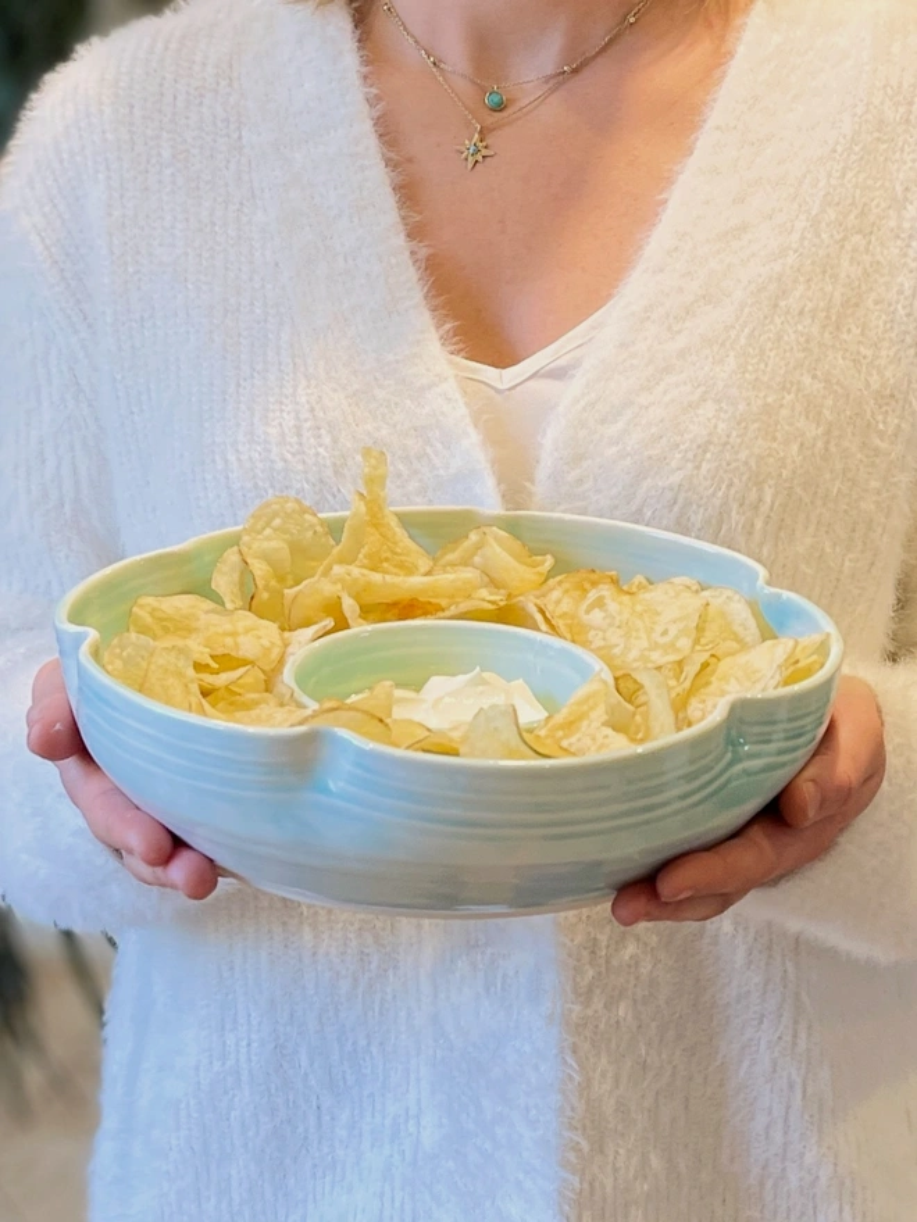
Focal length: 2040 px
- If I'm looking through this camera, how far away is the light blue bowl at pixel (434,799)? No need to be exact.
- approximately 70 cm
- What's the additional depth of the pile of crisps at pixel (453,583) compared with the spot at (628,875)? No need to be exact.
- approximately 12 cm
- Quick one: depth of the spot at (174,59)? No need to be exact.
- approximately 110 cm
- Along the viewing direction, how far away is the spot at (17,879)? No need to be exact.
- approximately 104 cm
